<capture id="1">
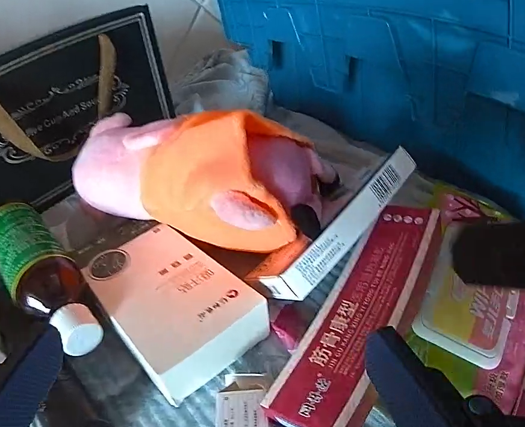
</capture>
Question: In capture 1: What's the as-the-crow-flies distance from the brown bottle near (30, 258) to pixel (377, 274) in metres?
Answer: ~0.210 metres

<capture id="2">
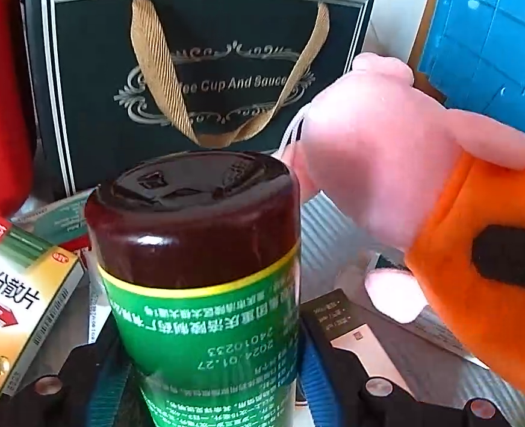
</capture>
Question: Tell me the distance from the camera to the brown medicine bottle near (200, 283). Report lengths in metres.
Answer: ~0.072 metres

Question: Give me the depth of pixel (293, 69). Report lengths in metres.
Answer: ~0.267 metres

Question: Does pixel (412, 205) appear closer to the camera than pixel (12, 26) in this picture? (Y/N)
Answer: Y

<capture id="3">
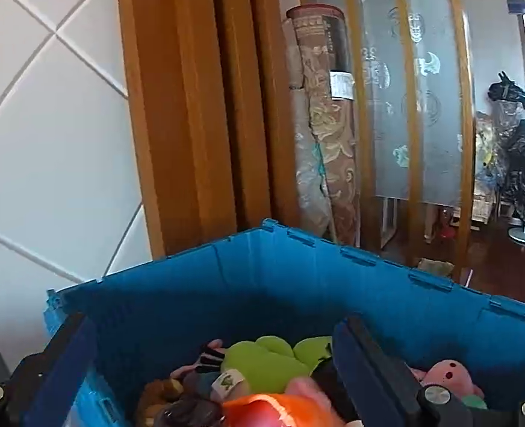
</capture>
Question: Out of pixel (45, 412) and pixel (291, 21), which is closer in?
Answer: pixel (45, 412)

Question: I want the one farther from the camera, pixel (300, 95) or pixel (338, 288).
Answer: pixel (300, 95)

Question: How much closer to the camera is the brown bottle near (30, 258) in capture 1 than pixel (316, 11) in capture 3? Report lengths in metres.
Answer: 0.894 metres

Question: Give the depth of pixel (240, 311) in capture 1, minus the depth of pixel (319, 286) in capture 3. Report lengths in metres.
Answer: -0.377 metres

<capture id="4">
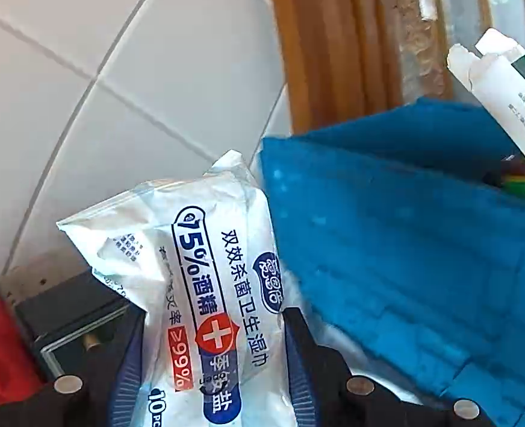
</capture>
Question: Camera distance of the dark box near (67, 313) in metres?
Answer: ~0.386 metres

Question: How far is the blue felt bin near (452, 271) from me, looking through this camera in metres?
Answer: ~0.299 metres

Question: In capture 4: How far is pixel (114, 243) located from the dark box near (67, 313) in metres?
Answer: ~0.352 metres

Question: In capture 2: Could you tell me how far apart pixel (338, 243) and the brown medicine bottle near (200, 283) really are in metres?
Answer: ~0.235 metres

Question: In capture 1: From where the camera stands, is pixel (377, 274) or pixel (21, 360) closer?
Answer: pixel (21, 360)

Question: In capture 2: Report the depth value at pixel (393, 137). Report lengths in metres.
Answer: ~0.125 metres

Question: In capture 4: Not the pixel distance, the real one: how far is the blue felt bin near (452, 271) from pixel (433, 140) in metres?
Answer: ~0.455 metres

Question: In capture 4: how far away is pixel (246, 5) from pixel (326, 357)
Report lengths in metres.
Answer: ~0.859 metres

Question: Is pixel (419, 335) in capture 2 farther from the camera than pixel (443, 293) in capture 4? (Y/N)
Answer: N

